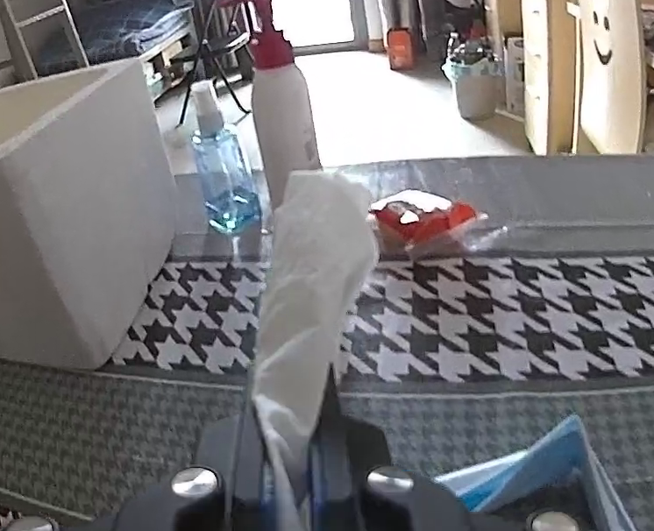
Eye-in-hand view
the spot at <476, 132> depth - 235 cm
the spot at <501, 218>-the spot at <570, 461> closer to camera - The spot at <570, 461>
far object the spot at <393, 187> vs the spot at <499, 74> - The spot at <499, 74>
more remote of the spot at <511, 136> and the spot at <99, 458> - The spot at <511, 136>
